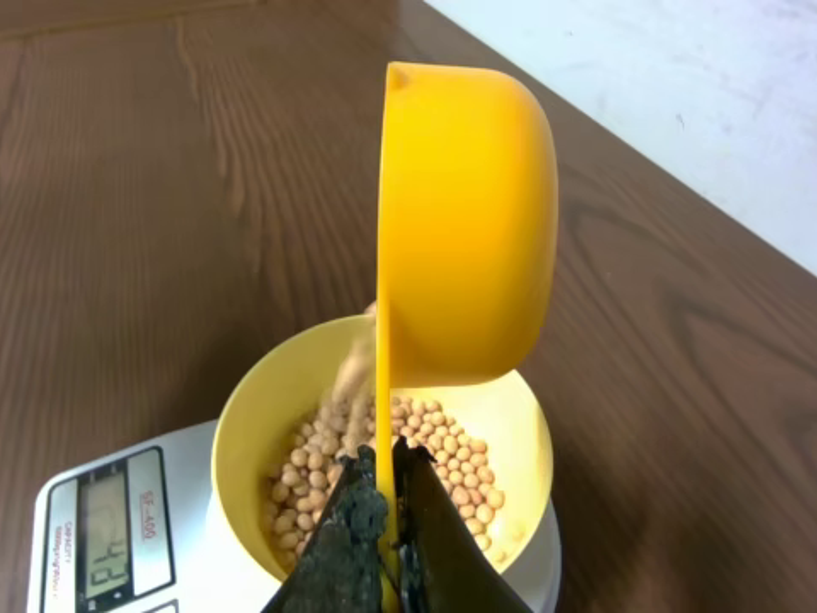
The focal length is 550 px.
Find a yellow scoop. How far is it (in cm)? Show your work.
Position in the image: (468, 164)
Opposite edges: (378, 281), (548, 286)
Apparent size = sqrt((548 - 378)^2 + (286 - 281)^2) = 170 px
True size ≈ 3.1 cm
Depth = focal length * true size / apparent size = 550 * 3.1 / 170 = 10.0 cm
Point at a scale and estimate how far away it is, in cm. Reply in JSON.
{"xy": [135, 547], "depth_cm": 23.4}
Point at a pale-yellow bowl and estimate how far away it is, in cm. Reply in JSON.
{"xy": [496, 407], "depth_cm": 22.1}
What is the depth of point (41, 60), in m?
0.676
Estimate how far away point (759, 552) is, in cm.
24.4
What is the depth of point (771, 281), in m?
0.367
